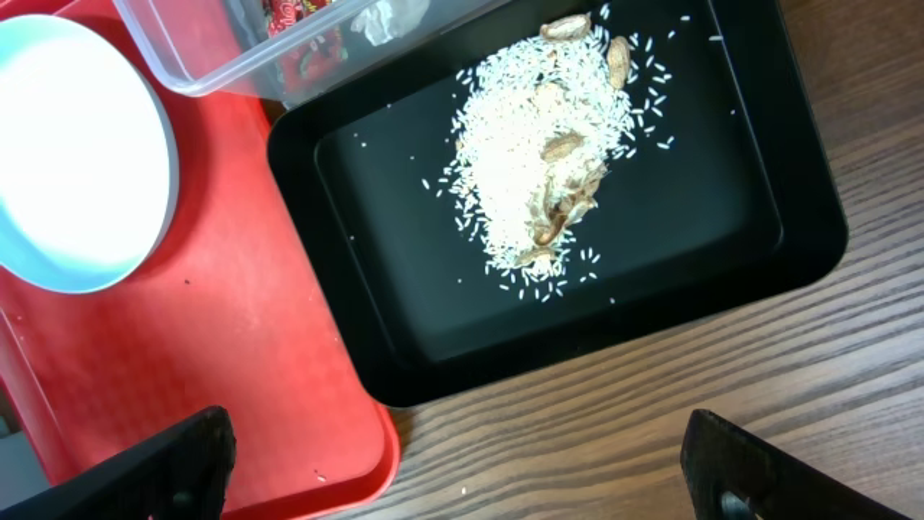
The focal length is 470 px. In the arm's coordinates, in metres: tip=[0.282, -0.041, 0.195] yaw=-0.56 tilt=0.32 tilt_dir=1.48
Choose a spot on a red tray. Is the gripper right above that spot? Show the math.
Red tray: pixel (210, 332)
Where the gripper would land: (507, 269)
Offset right in the image ~ -0.214 m
Offset up in the image ~ -0.055 m
Image right, in the arm's axes = (cos(yaw), sin(yaw)) = (cos(-0.56), sin(-0.56)) = (0.847, -0.531)
Image up, in the arm's axes = (-sin(yaw), cos(yaw)) = (0.531, 0.847)
Move = offset right * image right + offset up * image up = -0.214 * (0.847, -0.531) + (-0.055) * (0.531, 0.847) = (-0.210, 0.067) m
Target = tip + move = (0.282, -0.041) + (-0.210, 0.067) = (0.072, 0.026) m
Length of the move = sqrt((-0.210)**2 + 0.067**2) = 0.220 m
Lined up (within 0.02 m)? 0.220 >= 0.02, so no
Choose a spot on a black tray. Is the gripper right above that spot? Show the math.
Black tray: pixel (716, 226)
Where the gripper would land: (507, 269)
Offset right in the image ~ 0.120 m
Offset up in the image ~ 0.029 m
Image right, in the arm's axes = (cos(yaw), sin(yaw)) = (cos(-0.56), sin(-0.56)) = (0.847, -0.531)
Image up, in the arm's axes = (-sin(yaw), cos(yaw)) = (0.531, 0.847)
Move = offset right * image right + offset up * image up = 0.120 * (0.847, -0.531) + 0.029 * (0.531, 0.847) = (0.117, -0.039) m
Target = tip + move = (0.282, -0.041) + (0.117, -0.039) = (0.399, -0.080) m
Length of the move = sqrt(0.117**2 + (-0.039)**2) = 0.123 m
Lined up (within 0.02 m)? 0.123 >= 0.02, so no
